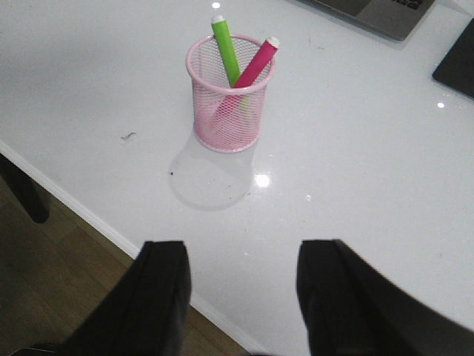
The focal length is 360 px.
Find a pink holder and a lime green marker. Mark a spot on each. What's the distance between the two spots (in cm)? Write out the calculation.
Pink holder: at (227, 113), depth ~ 36.7 cm
Lime green marker: at (219, 24), depth ~ 36.2 cm
Offset in the image plane ~ 8.7 cm
Depth offset = 36.7 - 36.2 = 0.5 cm
Distance = sqrt(offset in the image plane**2 + depth offset**2) = sqrt(8.7**2 + 0.5**2) = 8.7 cm
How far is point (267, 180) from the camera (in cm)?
40.1
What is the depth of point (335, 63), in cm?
52.0
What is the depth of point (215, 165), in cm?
40.9
